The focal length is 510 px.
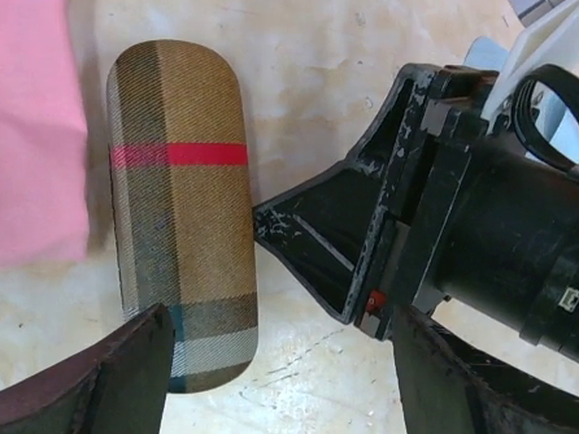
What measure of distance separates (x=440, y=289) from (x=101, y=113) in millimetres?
174

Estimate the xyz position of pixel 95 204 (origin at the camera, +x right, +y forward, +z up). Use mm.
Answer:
(-93, 241, 6)

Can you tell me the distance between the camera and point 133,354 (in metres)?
0.109

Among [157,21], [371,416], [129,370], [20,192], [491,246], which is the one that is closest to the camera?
[129,370]

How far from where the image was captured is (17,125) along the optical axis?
8.43 inches

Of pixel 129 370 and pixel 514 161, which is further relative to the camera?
pixel 514 161

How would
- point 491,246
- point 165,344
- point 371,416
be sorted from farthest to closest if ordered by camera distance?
point 371,416, point 491,246, point 165,344

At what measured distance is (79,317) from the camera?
23.6cm

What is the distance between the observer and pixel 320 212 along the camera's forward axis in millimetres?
214

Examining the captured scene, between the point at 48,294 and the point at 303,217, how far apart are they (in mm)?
124

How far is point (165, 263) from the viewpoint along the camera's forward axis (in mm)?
214

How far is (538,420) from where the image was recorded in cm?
6.6

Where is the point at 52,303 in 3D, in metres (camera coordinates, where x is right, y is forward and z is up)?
(-0.111, 0.232, -0.040)

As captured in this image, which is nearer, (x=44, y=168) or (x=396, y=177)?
(x=396, y=177)

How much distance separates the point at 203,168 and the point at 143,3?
95 millimetres

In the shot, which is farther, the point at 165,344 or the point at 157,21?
the point at 157,21

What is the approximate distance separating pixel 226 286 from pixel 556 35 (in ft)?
0.508

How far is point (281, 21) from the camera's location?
0.278m

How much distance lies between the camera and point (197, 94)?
8.80 inches

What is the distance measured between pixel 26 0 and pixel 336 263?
16.8cm

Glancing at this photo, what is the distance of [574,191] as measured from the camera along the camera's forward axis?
0.156m

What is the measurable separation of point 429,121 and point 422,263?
0.148 feet

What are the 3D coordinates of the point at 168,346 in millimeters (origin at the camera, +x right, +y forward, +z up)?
(-35, 142, -37)
